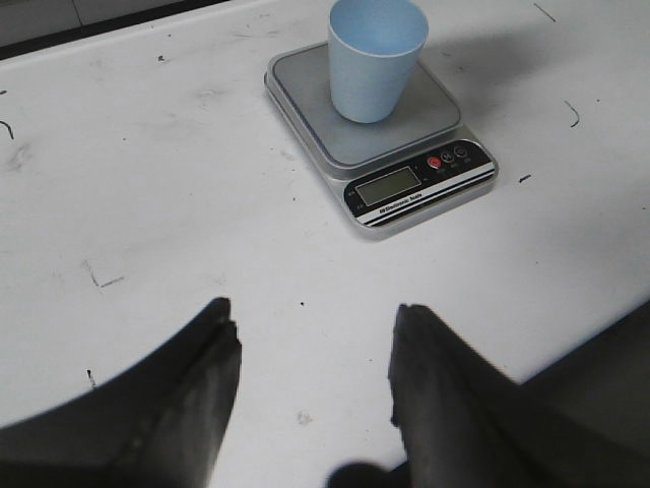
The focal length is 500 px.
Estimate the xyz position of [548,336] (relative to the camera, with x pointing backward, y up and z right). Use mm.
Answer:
(-379, -87, 169)

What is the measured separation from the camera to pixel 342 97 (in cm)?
40.9

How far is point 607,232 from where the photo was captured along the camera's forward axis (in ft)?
1.429

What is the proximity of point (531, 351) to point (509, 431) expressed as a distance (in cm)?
33.4

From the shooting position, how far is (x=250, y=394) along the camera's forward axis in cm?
33.9

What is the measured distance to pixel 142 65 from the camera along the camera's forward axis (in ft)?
1.644

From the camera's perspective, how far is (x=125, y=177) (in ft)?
1.400

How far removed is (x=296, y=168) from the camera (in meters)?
0.447

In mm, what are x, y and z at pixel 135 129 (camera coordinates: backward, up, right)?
(-456, 84, -173)

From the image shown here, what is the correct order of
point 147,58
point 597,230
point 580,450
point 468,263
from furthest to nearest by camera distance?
point 147,58, point 597,230, point 468,263, point 580,450

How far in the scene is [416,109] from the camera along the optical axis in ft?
1.465

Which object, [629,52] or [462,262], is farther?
[629,52]

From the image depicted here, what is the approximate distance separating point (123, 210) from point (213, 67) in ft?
0.605

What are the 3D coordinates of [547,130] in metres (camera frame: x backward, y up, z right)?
(-0.497, 0.090, 0.220)

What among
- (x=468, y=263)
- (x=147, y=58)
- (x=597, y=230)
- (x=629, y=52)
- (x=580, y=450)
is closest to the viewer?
(x=580, y=450)

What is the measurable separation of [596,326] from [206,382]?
0.376m

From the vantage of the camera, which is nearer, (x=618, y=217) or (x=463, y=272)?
(x=463, y=272)

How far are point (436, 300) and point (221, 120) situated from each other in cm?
25.5

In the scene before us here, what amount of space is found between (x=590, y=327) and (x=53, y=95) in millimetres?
507

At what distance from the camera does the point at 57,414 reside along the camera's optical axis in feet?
0.226

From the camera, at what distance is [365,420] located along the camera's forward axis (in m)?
0.336

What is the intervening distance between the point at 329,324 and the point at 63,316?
0.191 meters
